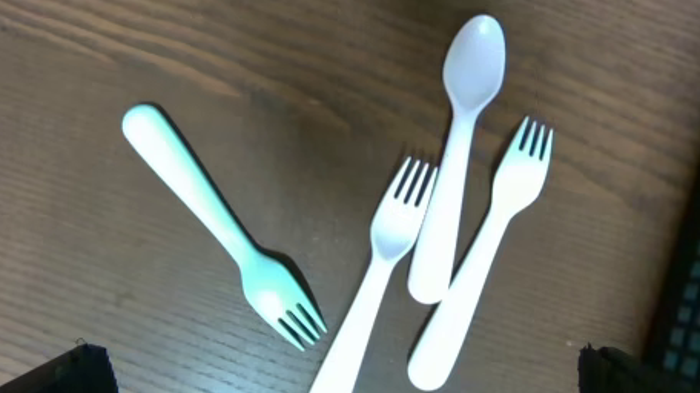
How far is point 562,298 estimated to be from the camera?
277 mm

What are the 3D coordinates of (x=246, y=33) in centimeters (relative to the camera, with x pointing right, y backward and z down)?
(-5.8, -27.9, -9.2)

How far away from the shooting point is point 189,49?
10.87 inches

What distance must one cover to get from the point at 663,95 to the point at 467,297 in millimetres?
165

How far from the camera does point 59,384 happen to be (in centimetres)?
8.1

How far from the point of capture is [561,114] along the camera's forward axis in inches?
11.26

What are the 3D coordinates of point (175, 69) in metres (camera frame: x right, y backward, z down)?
(-0.097, -0.275, -0.070)

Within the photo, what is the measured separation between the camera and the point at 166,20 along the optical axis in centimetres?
27.7

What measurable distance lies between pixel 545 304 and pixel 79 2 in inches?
12.20

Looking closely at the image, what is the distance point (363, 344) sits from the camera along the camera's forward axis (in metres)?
0.265

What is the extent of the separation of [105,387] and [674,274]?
0.290m

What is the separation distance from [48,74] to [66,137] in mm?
37

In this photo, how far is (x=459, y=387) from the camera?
0.882 ft

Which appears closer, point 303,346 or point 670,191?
point 303,346

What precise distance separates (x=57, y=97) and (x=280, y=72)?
0.403ft

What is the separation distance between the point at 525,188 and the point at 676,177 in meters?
0.094

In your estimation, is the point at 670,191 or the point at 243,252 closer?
the point at 243,252

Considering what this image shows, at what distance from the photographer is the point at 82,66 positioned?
27.2 centimetres

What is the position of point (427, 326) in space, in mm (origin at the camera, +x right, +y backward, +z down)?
(42, -271, 70)

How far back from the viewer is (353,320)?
266mm
